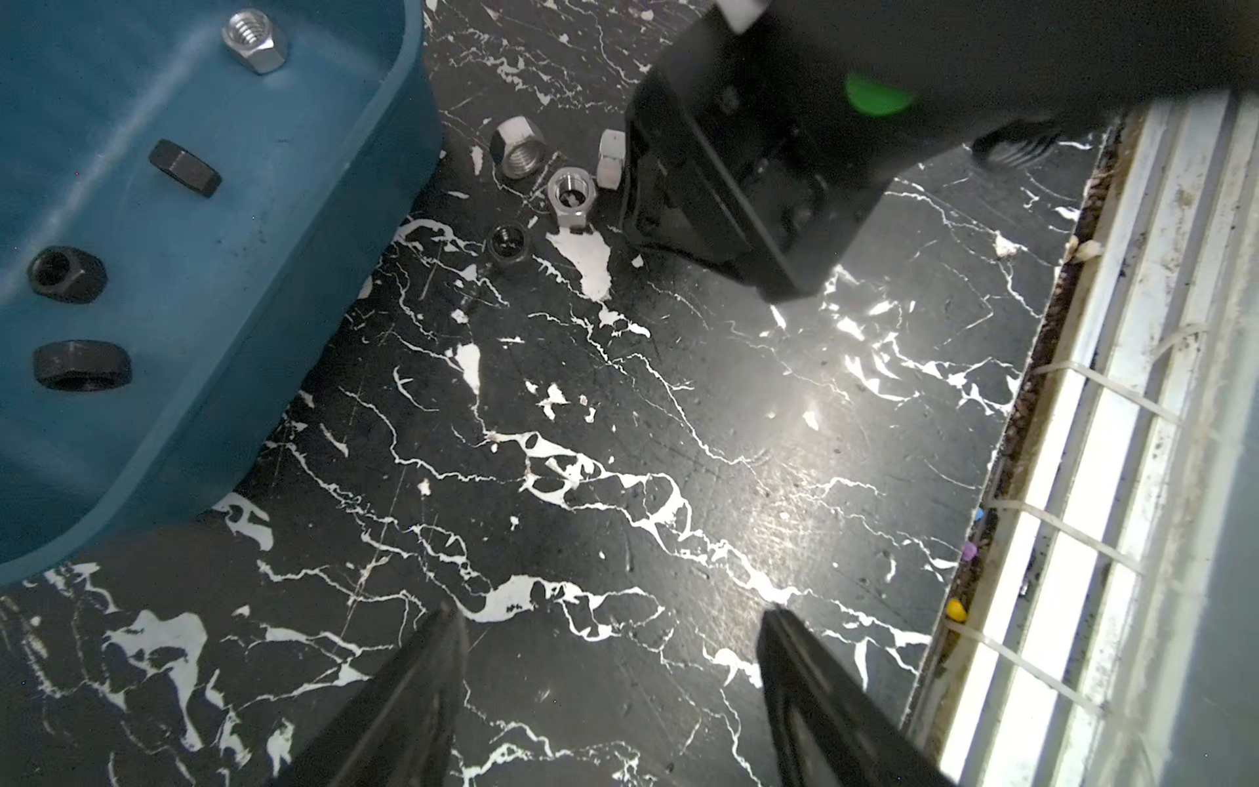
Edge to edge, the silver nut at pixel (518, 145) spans 2.6 cm.
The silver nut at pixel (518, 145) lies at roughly 20.3 cm from the camera.
